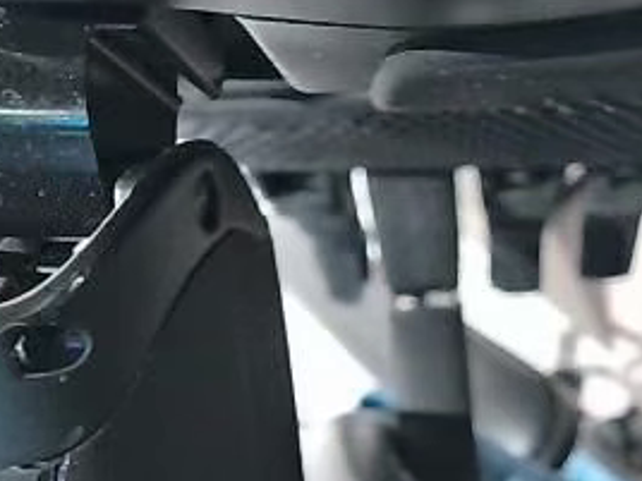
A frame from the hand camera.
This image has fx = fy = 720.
Along the viewing direction, how far away is the spot at column 130, row 163 in meters? A rough figure will do. Tell me briefly.
Depth: 0.07 metres.

Compute the depth of the spot at column 252, row 223 in camera coordinates. [meters] A rough figure will do. Answer in a sentence.
It's roughly 0.08 metres from the lens.

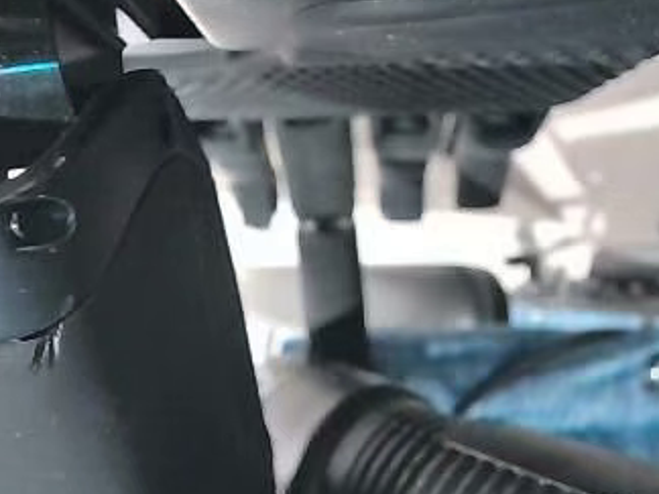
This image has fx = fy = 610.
Along the viewing direction, how far away is the spot at column 131, row 153 in meters? A rough figure will do. Tell me briefly.
Depth: 0.07 metres.

Compute the depth of the spot at column 88, row 118 in camera coordinates. [meters] A rough figure will do. Answer in a sentence.
It's roughly 0.06 metres from the lens.

